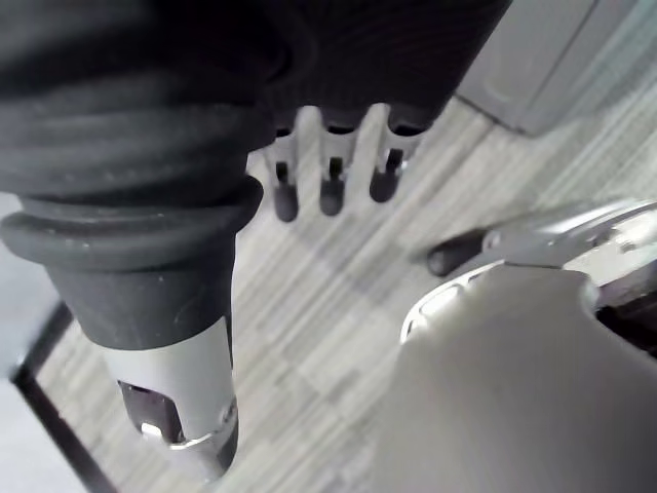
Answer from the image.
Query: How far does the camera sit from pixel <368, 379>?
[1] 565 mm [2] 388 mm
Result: 1
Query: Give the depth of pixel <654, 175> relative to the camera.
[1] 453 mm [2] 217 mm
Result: 1
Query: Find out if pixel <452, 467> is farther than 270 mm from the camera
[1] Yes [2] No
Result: 2
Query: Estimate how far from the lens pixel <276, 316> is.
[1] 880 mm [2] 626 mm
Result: 2
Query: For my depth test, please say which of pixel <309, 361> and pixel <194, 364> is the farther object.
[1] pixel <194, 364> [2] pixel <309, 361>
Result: 2
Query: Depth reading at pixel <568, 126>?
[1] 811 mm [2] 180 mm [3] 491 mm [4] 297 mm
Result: 3
